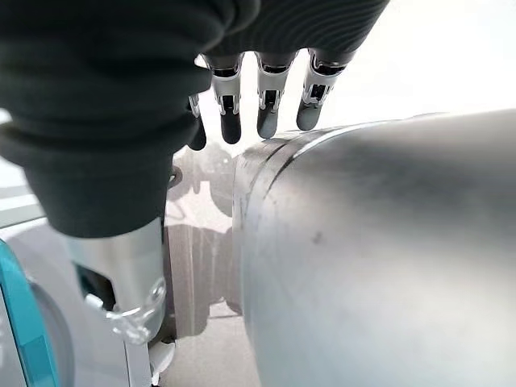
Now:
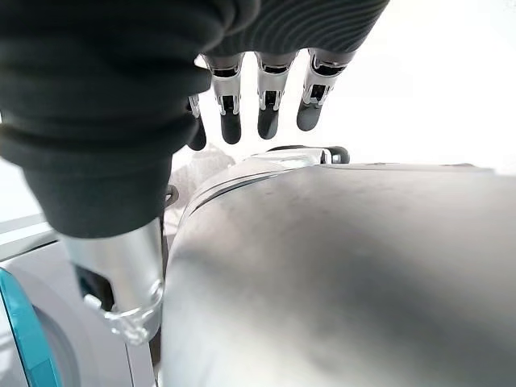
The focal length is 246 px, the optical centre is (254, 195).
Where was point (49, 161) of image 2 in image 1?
on the gripper
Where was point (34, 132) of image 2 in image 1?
on the gripper
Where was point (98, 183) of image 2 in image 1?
on the gripper
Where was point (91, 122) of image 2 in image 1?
on the gripper
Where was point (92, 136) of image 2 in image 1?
on the gripper
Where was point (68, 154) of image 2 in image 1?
on the gripper
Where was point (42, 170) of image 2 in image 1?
on the gripper
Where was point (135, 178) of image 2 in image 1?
on the gripper
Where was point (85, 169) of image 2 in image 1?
on the gripper
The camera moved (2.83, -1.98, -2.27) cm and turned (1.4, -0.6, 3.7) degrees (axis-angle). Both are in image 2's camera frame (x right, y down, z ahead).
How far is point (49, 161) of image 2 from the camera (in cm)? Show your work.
Match in image 1: it moves with the camera, so can't triangulate
Depth: about 4.5 cm
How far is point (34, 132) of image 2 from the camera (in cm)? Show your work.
Match in image 1: it moves with the camera, so can't triangulate
Depth: about 4.3 cm
